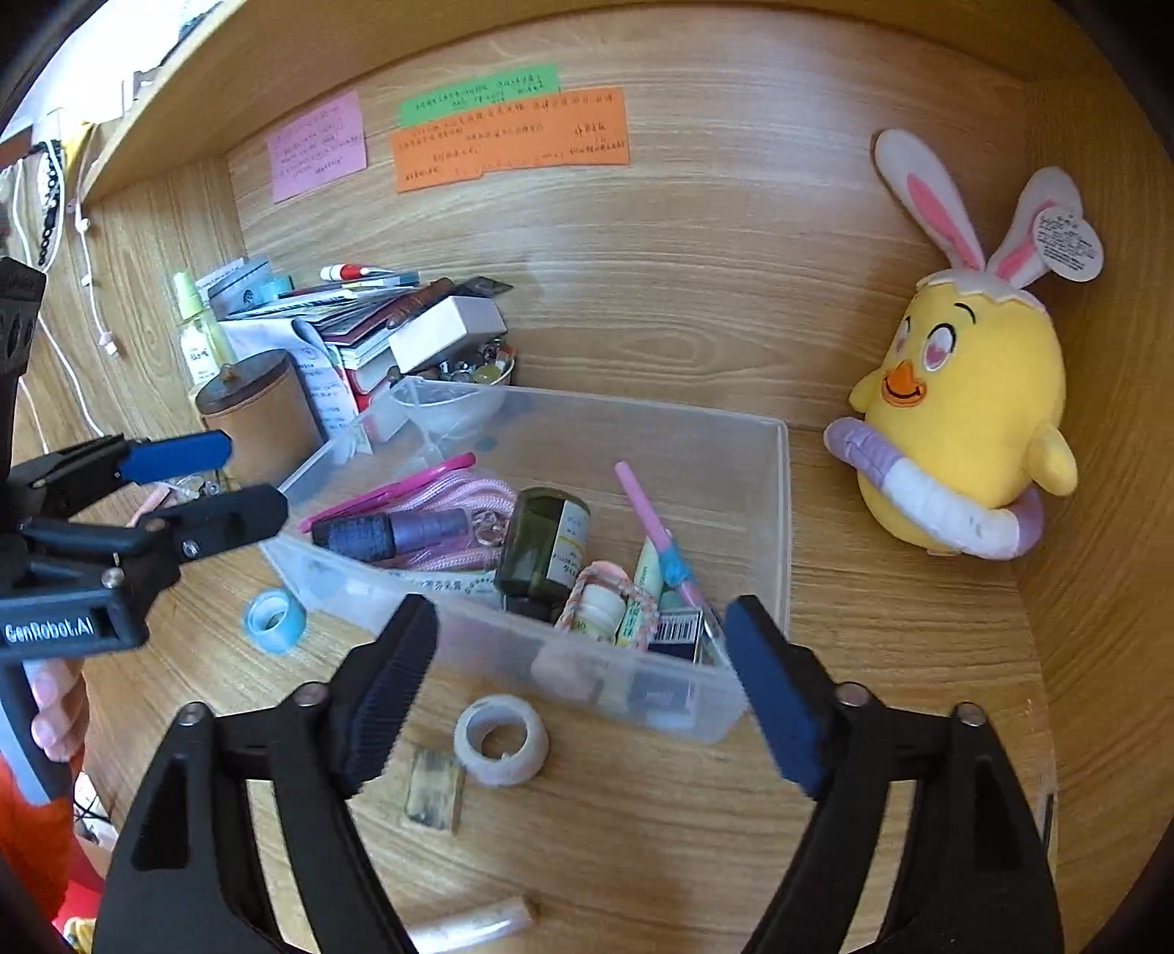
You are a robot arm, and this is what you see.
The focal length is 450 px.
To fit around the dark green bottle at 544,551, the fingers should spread 4.1 cm.
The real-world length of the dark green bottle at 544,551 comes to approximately 5.7 cm.
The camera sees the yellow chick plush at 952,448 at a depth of 17.5 cm.
